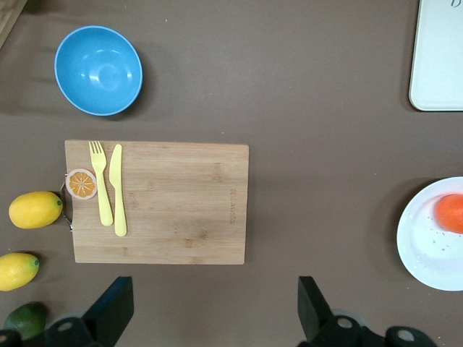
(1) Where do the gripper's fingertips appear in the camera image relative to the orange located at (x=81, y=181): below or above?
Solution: below
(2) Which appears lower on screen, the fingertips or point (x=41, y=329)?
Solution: point (x=41, y=329)
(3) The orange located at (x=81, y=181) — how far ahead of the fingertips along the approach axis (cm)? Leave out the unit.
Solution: 34.0
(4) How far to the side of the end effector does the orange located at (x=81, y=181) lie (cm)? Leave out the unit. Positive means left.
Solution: +26.5
